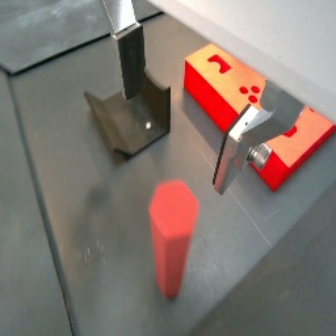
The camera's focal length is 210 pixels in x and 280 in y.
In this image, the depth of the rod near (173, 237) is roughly 12.6 centimetres.
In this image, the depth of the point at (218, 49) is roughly 39.3 centimetres.
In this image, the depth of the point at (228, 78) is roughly 35.2 centimetres.
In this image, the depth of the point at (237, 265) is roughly 26.4 centimetres.
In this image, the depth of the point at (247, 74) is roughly 35.7 centimetres.
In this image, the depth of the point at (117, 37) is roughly 13.6 centimetres.
